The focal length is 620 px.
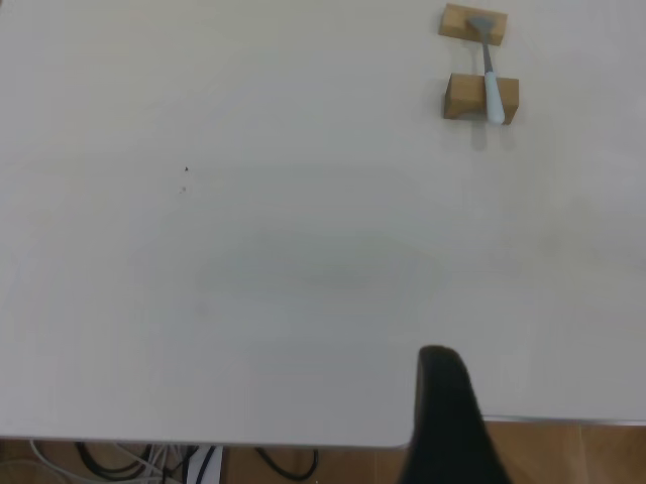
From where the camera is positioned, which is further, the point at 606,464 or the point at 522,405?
the point at 606,464

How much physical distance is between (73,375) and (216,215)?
0.173m

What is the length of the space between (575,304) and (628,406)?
3.42 inches

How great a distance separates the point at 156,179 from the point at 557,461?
1.192m

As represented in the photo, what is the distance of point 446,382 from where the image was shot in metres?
0.107

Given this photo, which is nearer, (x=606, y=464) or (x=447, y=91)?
(x=447, y=91)

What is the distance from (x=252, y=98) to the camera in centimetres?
59.7

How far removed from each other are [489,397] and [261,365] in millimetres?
178

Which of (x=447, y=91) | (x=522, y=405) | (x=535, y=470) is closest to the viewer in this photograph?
(x=522, y=405)

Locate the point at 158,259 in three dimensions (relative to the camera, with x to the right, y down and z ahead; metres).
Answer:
(-0.146, 0.009, 0.528)

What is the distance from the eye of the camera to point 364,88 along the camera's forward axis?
0.602m

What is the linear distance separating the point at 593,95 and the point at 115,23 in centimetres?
47.9

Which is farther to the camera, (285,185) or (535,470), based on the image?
(535,470)

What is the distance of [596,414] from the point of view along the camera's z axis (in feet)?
1.552

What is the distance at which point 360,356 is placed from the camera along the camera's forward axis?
1.614 feet

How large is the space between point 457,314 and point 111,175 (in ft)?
1.080

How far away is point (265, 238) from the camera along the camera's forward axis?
0.535m

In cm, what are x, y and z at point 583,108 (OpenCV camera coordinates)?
(24.0, -13.4, 59.0)

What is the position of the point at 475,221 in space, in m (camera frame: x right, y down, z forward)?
(0.128, -0.025, 0.541)

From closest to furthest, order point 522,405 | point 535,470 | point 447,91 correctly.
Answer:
point 522,405 → point 447,91 → point 535,470

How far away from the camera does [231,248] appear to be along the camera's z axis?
0.532m

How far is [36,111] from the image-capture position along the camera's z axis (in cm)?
59.1

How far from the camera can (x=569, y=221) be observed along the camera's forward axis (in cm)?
54.1
